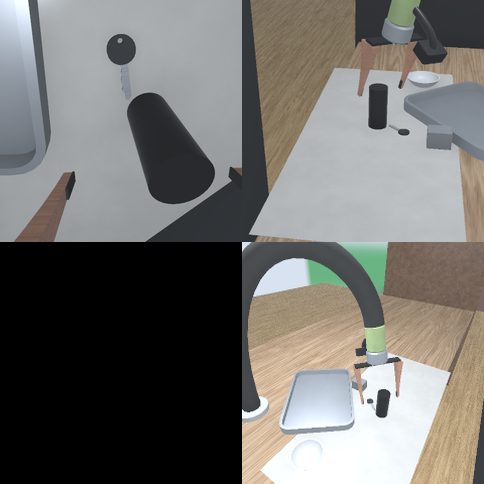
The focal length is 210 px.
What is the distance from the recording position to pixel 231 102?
0.629ft

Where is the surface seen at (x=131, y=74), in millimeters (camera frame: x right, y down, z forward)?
(9, -38, 168)

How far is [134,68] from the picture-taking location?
0.544 feet

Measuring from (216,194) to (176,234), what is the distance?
16.4 cm

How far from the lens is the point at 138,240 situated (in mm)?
285

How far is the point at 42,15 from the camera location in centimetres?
14.0

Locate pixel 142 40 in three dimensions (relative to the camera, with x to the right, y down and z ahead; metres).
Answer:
(0.017, -0.061, 0.156)

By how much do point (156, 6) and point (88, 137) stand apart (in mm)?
121

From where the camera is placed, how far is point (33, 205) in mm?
229

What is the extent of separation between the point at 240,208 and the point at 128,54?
1.784ft

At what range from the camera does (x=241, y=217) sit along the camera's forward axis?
1.673ft

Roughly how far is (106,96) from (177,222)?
1.938 ft

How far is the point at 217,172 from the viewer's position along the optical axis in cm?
23.5

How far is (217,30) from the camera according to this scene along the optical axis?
15.9 cm

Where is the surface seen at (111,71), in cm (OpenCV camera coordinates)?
(-0.8, -4.0, 16.5)

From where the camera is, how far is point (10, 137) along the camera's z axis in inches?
7.09
